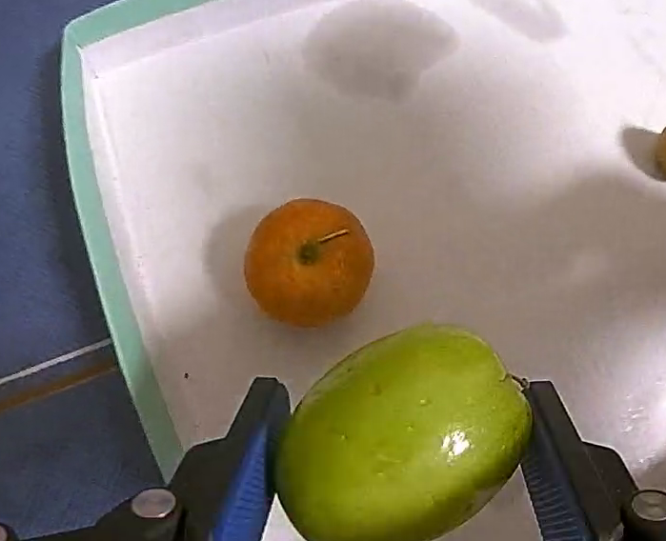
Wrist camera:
> The surface at column 208, row 231 — depth? No need to be exact.
7 in
> the camera and the surface at column 554, row 515 less than 6 in apart? (Y/N)
Y
> Could you work out the distance between the surface at column 554, row 515 and the surface at column 301, row 30? No need to be exact.
8 in
> Depth-wise, the surface at column 54, row 277 or the surface at column 301, row 30: which comes first?
the surface at column 54, row 277
> need distance the surface at column 176, row 127 to the surface at column 54, row 277
No need to be exact.
3 in
> The surface at column 152, row 307 is how far from the camera? No need to be exact.
7 in
> Is the surface at column 176, row 127 less than 3.7 in out from the lens? (Y/N)
N
